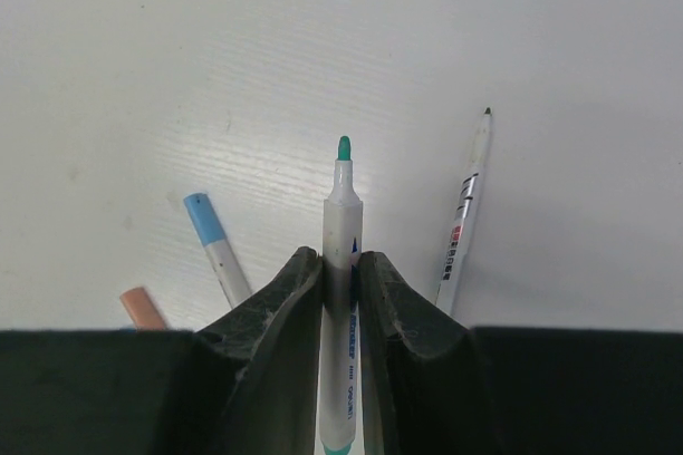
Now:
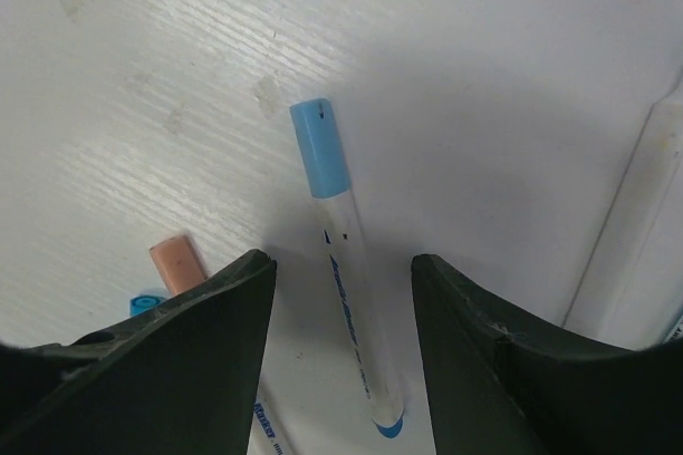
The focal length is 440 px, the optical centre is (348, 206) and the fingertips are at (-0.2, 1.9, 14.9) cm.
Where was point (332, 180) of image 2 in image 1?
[209, 234]
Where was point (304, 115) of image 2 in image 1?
[188, 203]
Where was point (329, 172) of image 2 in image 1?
[206, 230]
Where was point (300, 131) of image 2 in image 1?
[189, 211]
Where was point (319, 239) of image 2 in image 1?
[213, 272]
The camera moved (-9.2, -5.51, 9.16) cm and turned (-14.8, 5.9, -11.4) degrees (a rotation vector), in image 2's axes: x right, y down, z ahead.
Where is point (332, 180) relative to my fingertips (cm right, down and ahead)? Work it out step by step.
Same point in image 1: (209, 234)
Lens distortion: small
Without the rotation = (209, 234) rotated by (14.8, -5.9, 11.4) degrees = (162, 84)
Shift in x = 162 - 332 = -170 px
Pixels from centre = 162 - 348 = -186 px
Depth = (focal length * move right - pixels from centre * move ahead) / shift = (440 * (-9.2) - (-186) * 9.16) / (-170) = (-4048 - (-1703.76)) / (-170) = -2344.24 / (-170) = 13.8 cm
Right of the camera = (x - centre x) * depth / focal length = (332 - 348) * 13.8 / 440 = -0.5 cm
Down from the camera = (y - centre y) * depth / focal length = (180 - 206) * 13.8 / 440 = -0.8 cm
Offset = (right, down, depth) - fingertips = (-0.5, -0.8, 13.8) - (-0.2, 1.9, 14.9) = (-0.3, -2.7, -1.1) cm
Would the fingertips close on that exact spot? no
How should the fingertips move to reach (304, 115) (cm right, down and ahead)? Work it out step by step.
Same point in image 1: (188, 203)
Lens distortion: small
Without the rotation = (188, 203) rotated by (14.8, -5.9, 11.4) degrees = (142, 44)
Shift in x = 142 - 304 = -162 px
Pixels from centre = 142 - 348 = -206 px
Depth = (focal length * move right - pixels from centre * move ahead) / shift = (440 * (-9.2) - (-206) * 9.16) / (-162) = (-4048 - (-1886.96)) / (-162) = -2161.04 / (-162) = 13.3 cm
Right of the camera = (x - centre x) * depth / focal length = (304 - 348) * 13.3 / 440 = -1.3 cm
Down from the camera = (y - centre y) * depth / focal length = (115 - 206) * 13.3 / 440 = -2.8 cm
Offset = (right, down, depth) - fingertips = (-1.3, -2.8, 13.3) - (-0.2, 1.9, 14.9) = (-1.1, -4.7, -1.6) cm
Would the fingertips close on that exact spot? no
